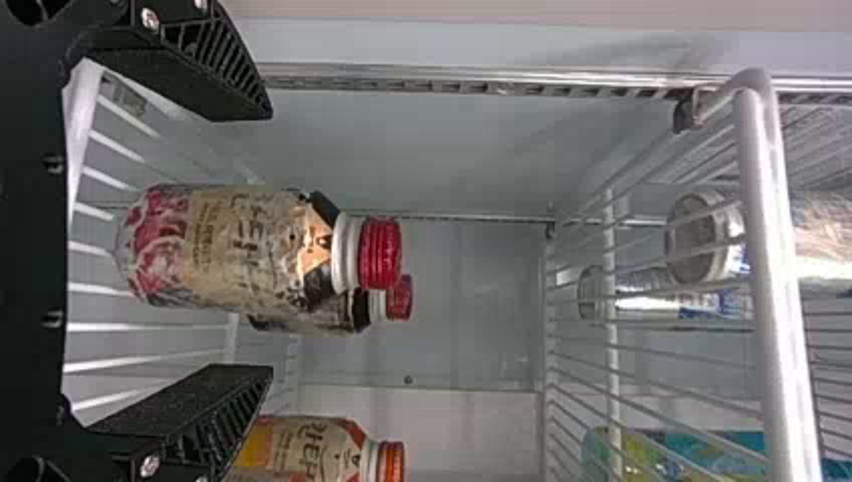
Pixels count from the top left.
Could you tell me the width of the red cap at (380, 246)? Tell me briefly.

0.020 m

What would a ruler say the red cap at (380, 246) is, lengthwise? Answer in a sentence.

I make the red cap at (380, 246) about 0.034 m.

